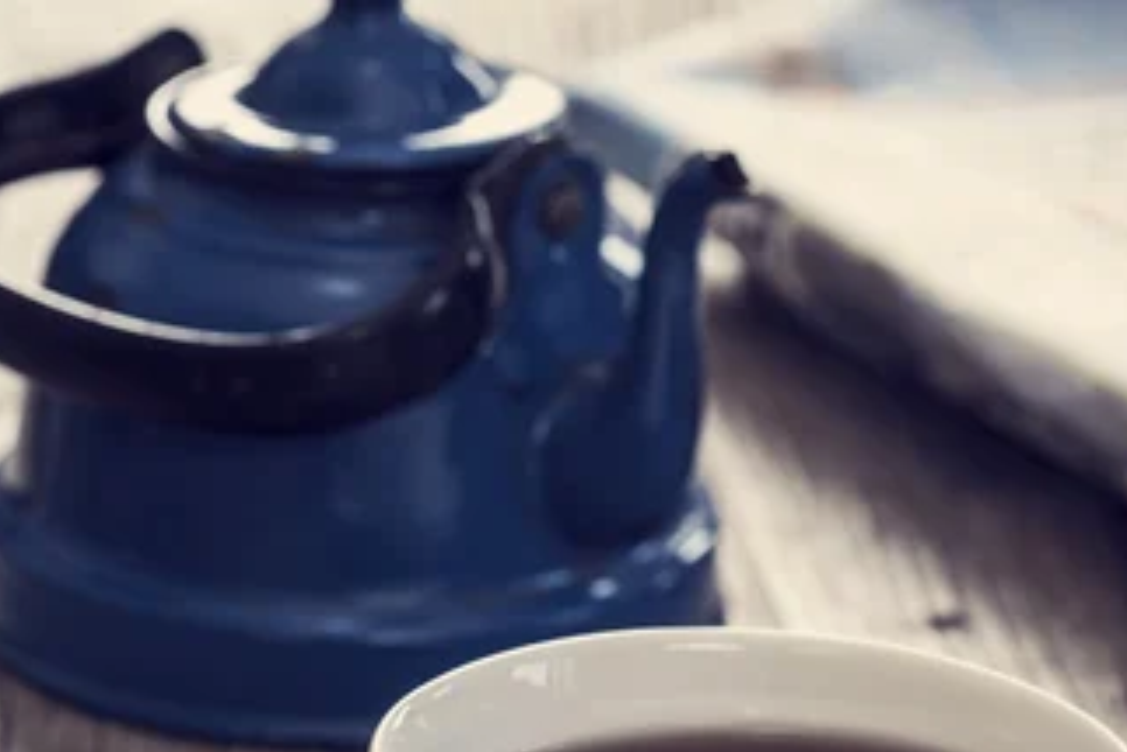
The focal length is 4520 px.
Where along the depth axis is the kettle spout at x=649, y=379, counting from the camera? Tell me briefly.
73.1cm.
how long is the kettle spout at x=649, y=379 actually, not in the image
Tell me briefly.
Around 6.6cm long.
